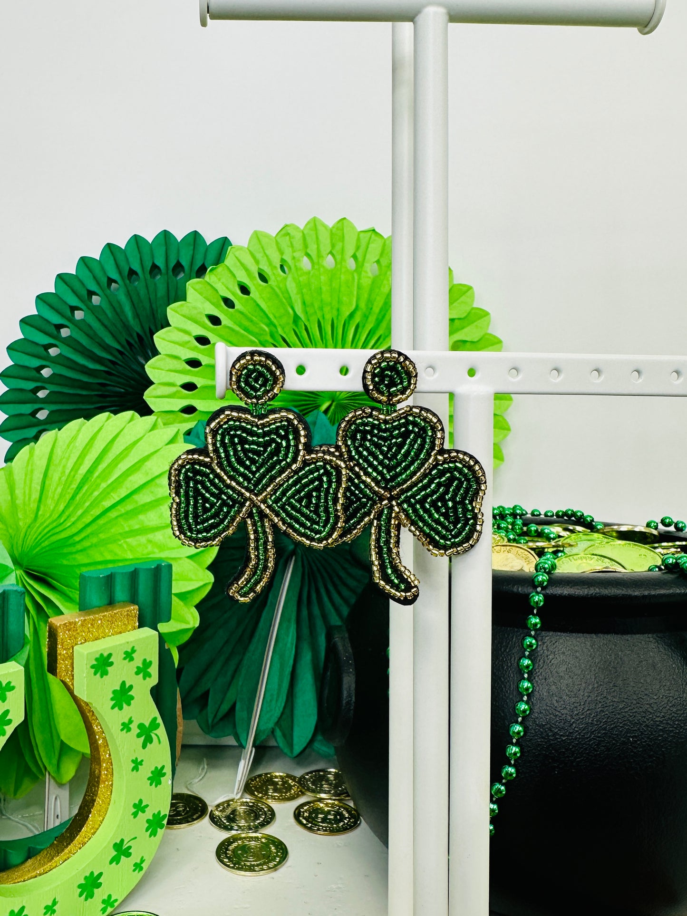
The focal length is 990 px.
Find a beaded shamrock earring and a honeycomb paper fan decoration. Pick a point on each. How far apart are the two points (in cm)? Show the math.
Beaded shamrock earring: pixel (257, 478), depth ≈ 33.4 cm
Honeycomb paper fan decoration: pixel (294, 315), depth ≈ 56.3 cm
Gap across the image ≈ 8.8 cm
Depth gap = 56.3 - 33.4 = 22.9 cm
Straight-line distance = √(gap across the image² + depth gap²) = √(8.8² + 22.9²) = 24.5 cm
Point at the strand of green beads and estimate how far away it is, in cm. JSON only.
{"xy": [533, 621], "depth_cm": 38.9}
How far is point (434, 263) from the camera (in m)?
0.366
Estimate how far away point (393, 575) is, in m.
0.340
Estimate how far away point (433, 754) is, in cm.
36.0
